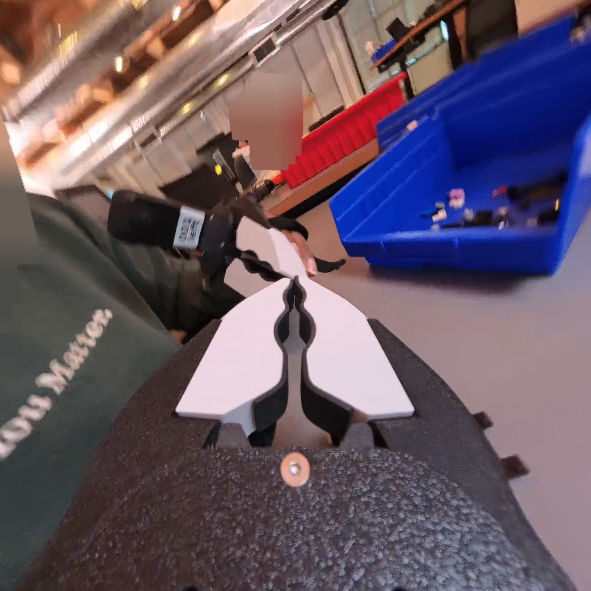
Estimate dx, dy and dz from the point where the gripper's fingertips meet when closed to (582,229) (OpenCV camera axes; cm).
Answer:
(24.9, -4.9, 7.0)

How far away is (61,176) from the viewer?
4.307 m

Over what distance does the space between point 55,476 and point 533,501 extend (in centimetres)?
29.8

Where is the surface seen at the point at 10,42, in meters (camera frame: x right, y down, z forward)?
(-3.239, -2.875, 2.813)

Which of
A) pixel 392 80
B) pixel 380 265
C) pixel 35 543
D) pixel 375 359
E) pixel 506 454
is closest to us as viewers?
pixel 375 359

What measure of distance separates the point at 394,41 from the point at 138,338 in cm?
392.3

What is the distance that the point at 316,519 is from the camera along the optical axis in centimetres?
4.3

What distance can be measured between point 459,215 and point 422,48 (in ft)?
19.461

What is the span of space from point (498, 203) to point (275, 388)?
36.3cm

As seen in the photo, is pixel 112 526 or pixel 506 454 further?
pixel 506 454

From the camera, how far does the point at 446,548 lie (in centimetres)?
4.0

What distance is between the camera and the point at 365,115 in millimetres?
698

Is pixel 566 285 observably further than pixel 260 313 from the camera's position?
Yes

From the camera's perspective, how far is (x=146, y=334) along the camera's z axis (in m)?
0.311

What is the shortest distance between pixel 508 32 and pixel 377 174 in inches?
167.26

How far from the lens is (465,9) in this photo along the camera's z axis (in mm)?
2813

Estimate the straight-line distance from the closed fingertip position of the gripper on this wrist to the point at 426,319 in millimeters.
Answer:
149

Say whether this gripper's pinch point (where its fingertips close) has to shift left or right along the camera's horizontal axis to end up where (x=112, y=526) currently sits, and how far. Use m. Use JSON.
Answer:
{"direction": "left", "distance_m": 0.031}

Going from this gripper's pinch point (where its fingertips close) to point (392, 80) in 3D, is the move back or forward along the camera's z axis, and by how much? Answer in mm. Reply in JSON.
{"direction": "forward", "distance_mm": 511}

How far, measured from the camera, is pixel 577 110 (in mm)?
299

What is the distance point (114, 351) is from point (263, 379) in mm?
265

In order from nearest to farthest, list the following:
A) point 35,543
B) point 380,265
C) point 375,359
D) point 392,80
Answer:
point 375,359, point 35,543, point 380,265, point 392,80

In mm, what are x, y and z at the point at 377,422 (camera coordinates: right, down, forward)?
(20, 32, 62)

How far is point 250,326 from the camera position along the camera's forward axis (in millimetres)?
92

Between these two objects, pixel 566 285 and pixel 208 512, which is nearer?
pixel 208 512

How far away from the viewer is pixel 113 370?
25.0 centimetres

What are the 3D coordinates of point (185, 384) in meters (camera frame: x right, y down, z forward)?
(-0.031, 0.025, 0.071)
